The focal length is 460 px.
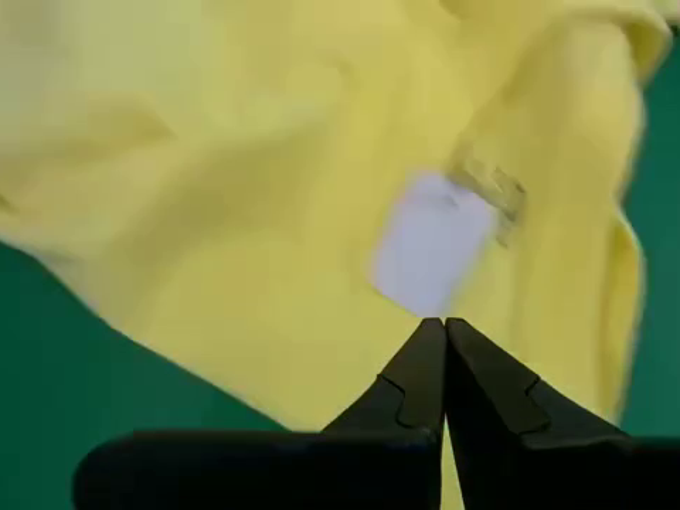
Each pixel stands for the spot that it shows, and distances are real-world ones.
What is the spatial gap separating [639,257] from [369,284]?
110 millimetres

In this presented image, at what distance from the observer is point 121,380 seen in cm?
16.2

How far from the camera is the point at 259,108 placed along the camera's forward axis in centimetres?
16.4

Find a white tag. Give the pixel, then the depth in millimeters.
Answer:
[428, 255], 165 millimeters

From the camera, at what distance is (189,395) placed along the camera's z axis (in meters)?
0.161

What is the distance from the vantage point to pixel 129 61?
6.32 inches

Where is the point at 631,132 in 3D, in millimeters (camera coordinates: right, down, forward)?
(118, -50, 175)

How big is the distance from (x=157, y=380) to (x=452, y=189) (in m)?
0.124

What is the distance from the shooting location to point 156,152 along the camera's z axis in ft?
0.509

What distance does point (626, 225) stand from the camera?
17.3 cm

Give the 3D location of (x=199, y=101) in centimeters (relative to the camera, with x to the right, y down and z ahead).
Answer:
(-4.7, -5.2, 16.1)

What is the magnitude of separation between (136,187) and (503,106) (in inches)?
5.42

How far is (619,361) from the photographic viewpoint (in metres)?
0.165

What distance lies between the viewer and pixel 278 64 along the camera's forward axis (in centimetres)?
17.1

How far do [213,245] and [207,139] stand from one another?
0.116 ft
